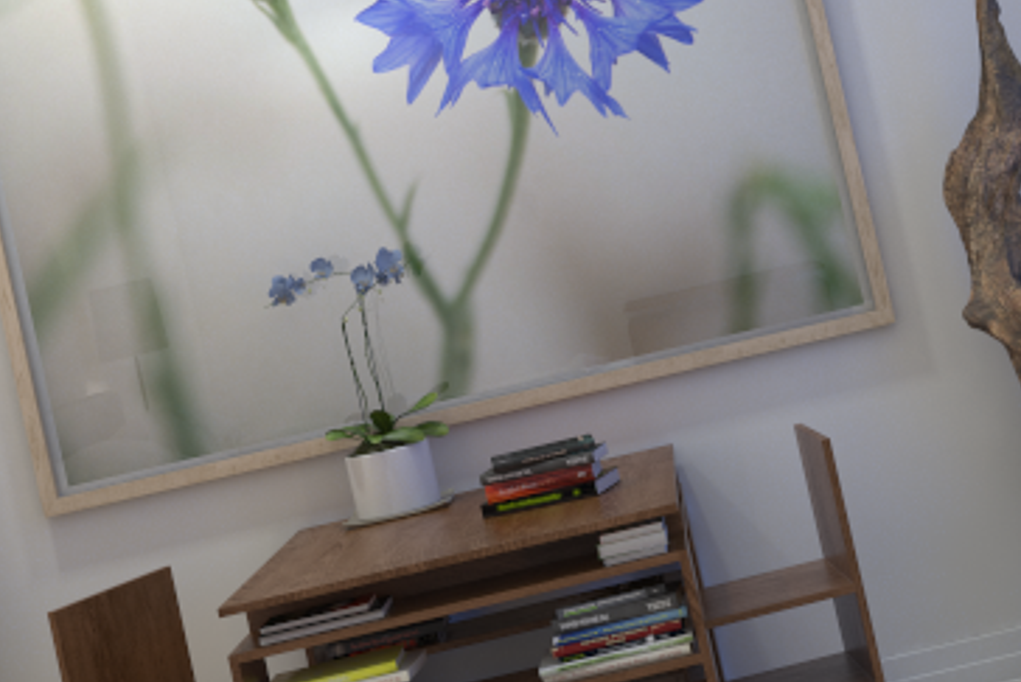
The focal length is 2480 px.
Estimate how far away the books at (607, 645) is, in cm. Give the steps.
Edge pixels: (539, 665), (692, 632)
Real size: about 25.4 cm
Size in pixels = sqrt((692 - 539)^2 + (665 - 632)^2) = 157 px
Depth = focal length * real size / size in pixels = 2480 * 25.4 / 157 = 401.2 cm
